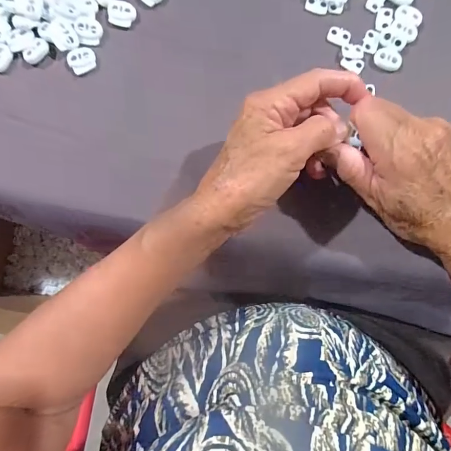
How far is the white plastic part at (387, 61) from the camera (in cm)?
29.2
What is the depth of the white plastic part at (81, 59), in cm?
29.1
